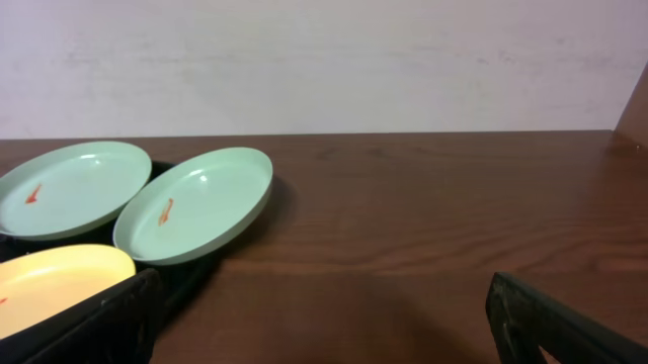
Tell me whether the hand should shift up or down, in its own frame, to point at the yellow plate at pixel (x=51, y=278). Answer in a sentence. Move the gripper down.
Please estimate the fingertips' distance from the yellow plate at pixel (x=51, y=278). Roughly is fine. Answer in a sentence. It's 34 centimetres.
